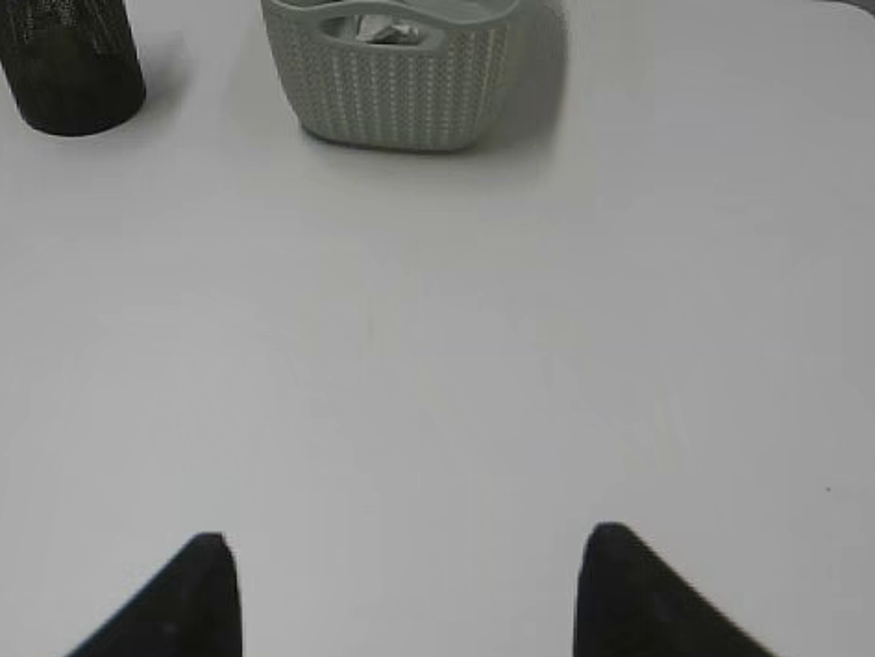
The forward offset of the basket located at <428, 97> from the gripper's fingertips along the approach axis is 42 cm.
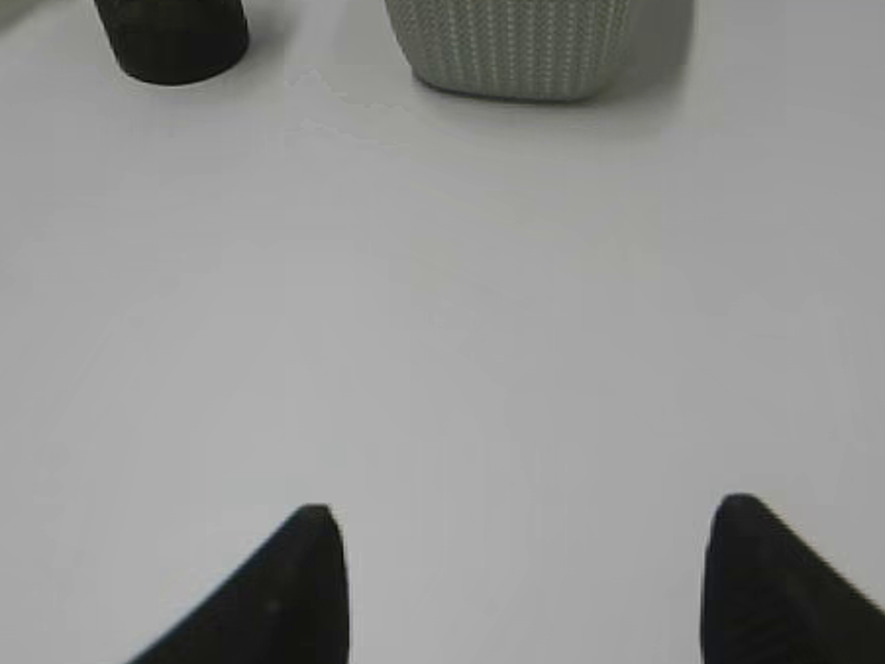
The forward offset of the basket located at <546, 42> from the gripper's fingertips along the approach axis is 42 cm.
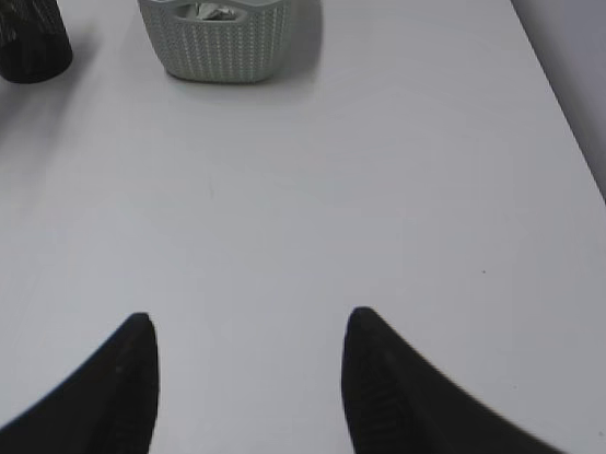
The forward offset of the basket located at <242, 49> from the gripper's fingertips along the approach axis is 42 cm.
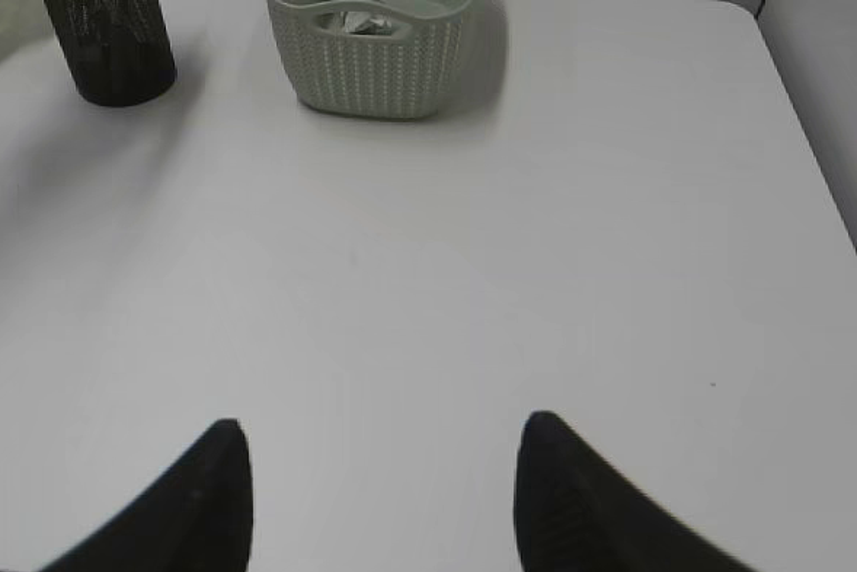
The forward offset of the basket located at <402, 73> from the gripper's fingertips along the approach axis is 42 cm.
